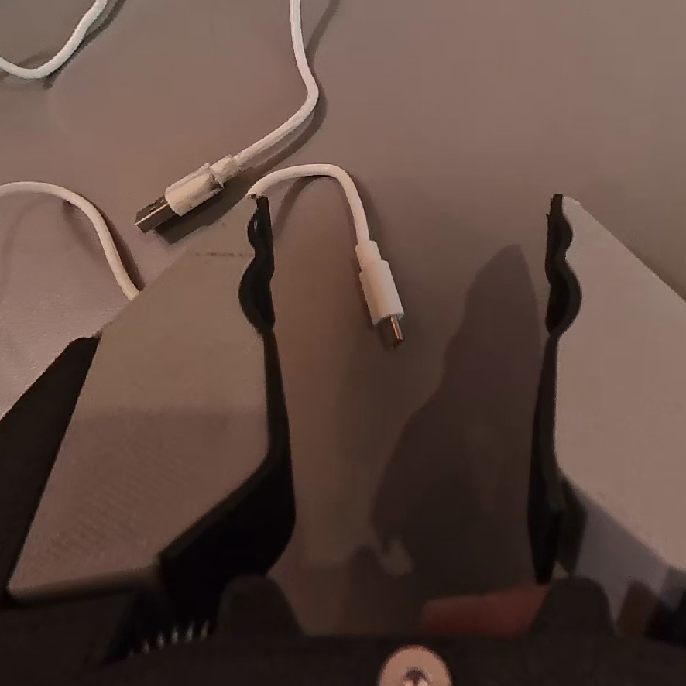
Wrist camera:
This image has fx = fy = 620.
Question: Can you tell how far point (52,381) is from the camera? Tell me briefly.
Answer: The distance from the camera to point (52,381) is 9cm.

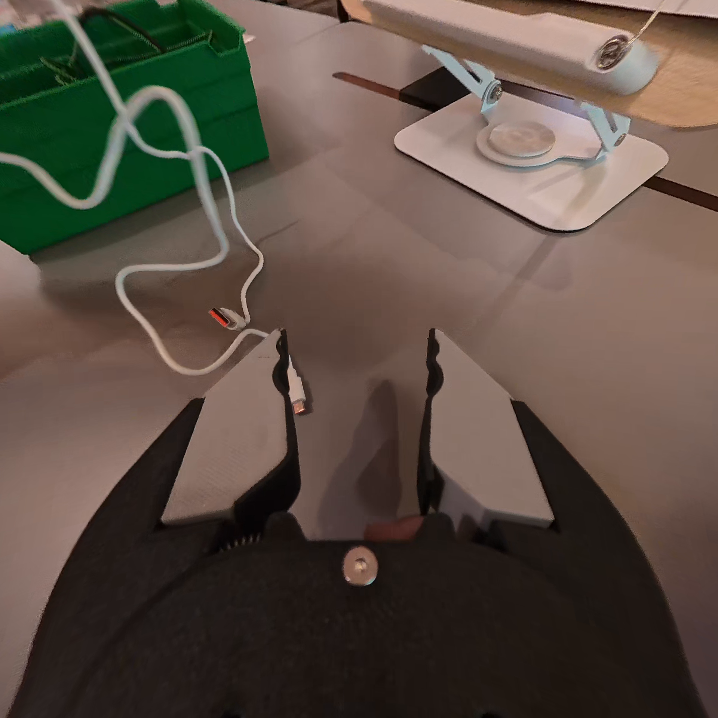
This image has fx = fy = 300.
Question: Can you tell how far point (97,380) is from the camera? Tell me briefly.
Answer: The distance from the camera to point (97,380) is 22cm.

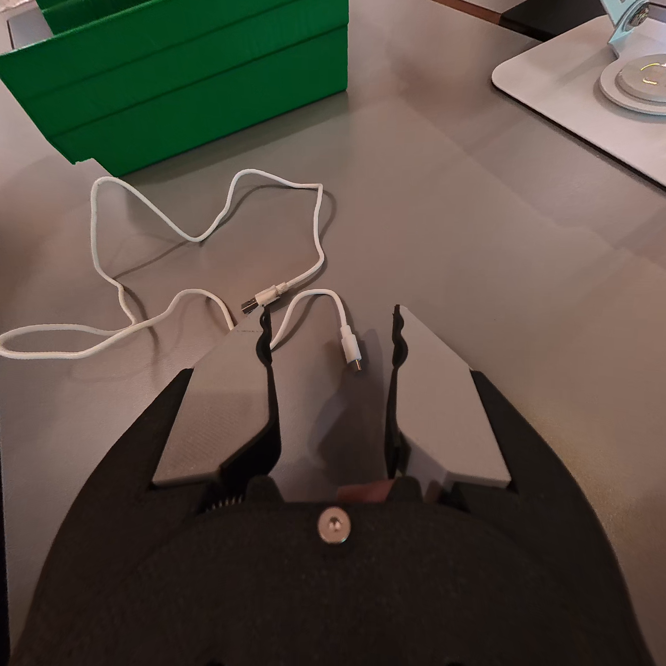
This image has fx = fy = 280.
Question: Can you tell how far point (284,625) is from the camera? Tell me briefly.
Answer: The distance from the camera to point (284,625) is 4cm.

